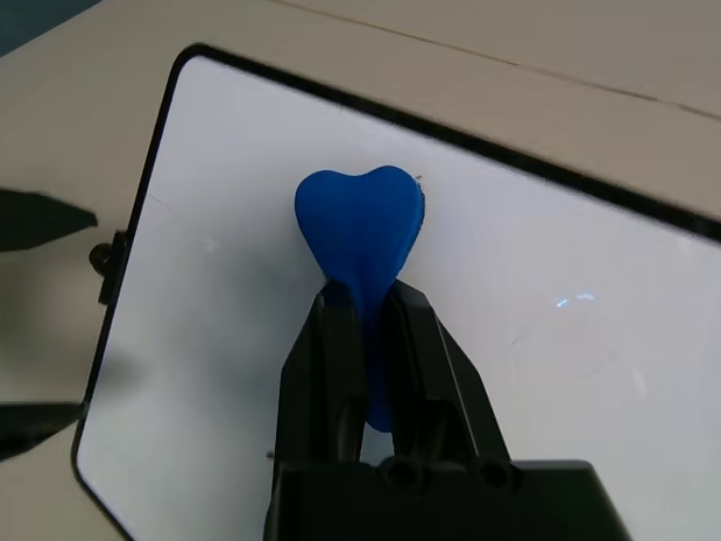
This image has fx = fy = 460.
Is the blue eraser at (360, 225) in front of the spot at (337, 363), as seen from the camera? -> nope
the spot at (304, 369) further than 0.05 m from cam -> yep
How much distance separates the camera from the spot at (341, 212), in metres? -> 0.124
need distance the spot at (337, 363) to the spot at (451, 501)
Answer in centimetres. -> 3.5
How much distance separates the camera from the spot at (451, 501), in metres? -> 0.062
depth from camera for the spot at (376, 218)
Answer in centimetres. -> 12.1
